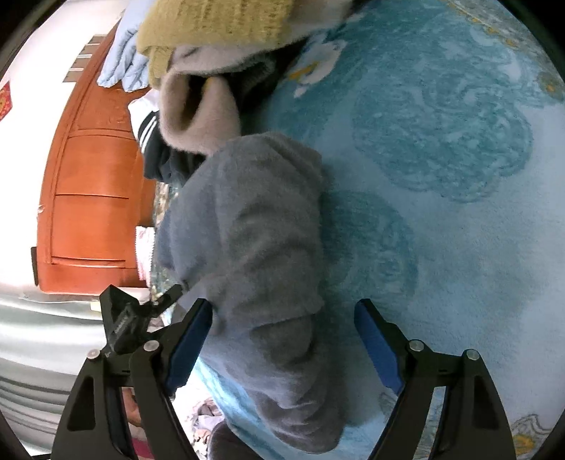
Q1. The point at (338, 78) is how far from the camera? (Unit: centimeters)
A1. 14.1cm

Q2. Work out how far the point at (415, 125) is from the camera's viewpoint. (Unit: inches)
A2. 3.8in

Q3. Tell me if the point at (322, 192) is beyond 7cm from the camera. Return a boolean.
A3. True

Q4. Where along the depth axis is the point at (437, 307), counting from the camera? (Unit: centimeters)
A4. 8.0cm

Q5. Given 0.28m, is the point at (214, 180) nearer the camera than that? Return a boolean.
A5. True

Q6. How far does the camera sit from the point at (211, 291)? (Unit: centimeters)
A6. 10.7cm

